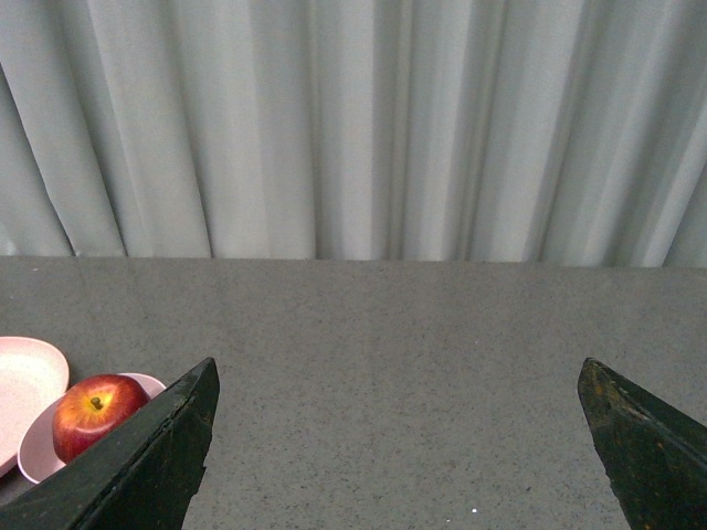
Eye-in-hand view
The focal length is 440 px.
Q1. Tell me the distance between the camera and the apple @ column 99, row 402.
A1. roughly 35.4 cm

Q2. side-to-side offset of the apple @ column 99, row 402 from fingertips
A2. left: 21.5 cm

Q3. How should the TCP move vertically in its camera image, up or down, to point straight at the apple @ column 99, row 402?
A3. down

